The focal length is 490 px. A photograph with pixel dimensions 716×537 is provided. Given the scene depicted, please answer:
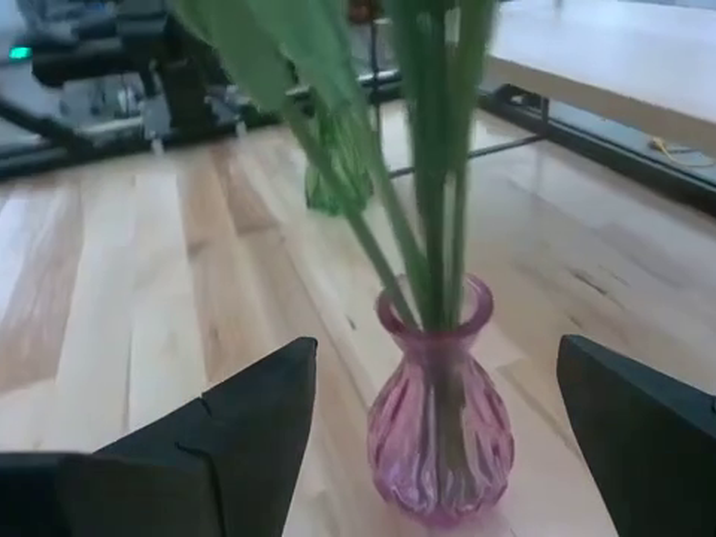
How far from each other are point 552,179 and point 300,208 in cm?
24.6

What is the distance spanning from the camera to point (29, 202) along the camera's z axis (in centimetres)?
55.4

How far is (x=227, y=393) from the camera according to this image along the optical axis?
0.08 m

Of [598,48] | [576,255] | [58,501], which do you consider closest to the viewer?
[58,501]

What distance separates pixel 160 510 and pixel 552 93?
0.24 metres

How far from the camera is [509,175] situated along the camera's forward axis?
18.88 inches

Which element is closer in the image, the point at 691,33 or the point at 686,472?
the point at 686,472

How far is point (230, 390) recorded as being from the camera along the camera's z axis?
0.08 meters

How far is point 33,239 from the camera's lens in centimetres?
47.6

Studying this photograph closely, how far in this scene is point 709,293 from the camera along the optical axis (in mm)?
301

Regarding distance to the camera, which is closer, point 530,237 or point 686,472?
point 686,472

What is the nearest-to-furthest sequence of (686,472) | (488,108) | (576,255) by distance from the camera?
(686,472) < (576,255) < (488,108)

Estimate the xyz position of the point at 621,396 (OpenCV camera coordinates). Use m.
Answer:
(0.045, 0.022, 0.078)

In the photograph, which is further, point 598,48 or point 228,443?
point 598,48

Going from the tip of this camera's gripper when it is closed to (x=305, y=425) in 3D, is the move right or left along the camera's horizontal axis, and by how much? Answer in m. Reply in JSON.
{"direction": "left", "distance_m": 0.029}

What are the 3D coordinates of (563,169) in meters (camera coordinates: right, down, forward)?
(0.208, -0.101, 0.476)

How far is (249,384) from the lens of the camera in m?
0.08

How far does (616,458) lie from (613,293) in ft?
0.87

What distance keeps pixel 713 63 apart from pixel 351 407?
25.0 centimetres

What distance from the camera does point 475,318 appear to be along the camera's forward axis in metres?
0.15

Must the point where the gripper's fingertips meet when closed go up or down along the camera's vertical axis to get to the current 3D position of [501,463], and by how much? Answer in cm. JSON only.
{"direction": "down", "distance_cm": 5.3}

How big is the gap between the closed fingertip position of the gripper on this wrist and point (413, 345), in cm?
4.1

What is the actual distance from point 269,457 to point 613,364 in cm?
6.3

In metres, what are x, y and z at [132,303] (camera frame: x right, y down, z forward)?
(-0.166, 0.026, 0.369)

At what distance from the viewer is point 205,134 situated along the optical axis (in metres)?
0.65

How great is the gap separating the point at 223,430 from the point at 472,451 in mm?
126

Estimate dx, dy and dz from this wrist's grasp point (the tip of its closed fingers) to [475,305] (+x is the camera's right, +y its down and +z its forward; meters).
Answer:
(0.019, -0.007, 0.043)
